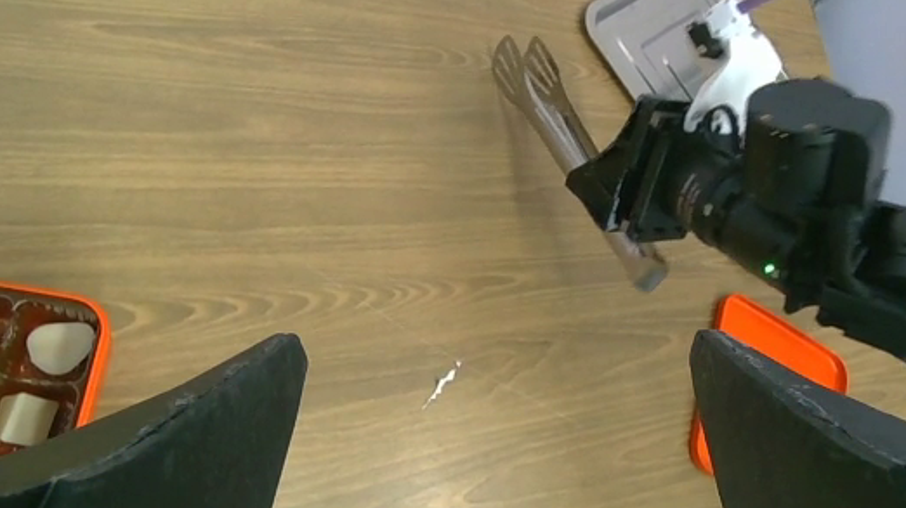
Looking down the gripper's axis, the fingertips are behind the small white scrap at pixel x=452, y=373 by 7.4 inches.
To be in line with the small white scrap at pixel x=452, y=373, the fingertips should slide 1.4 inches to the left.
